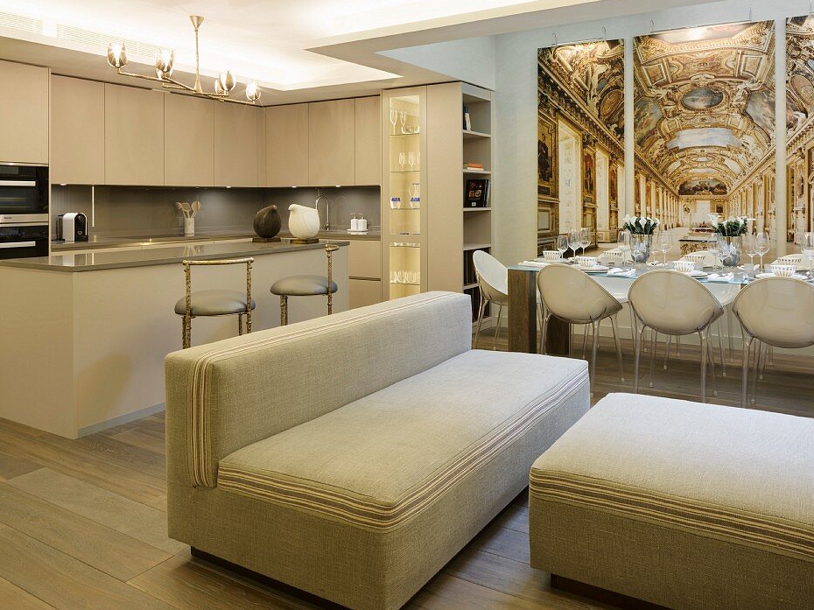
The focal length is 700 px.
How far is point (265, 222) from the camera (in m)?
5.30
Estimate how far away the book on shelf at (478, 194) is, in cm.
673.4
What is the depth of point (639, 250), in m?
5.05
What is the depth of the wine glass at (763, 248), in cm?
454.7
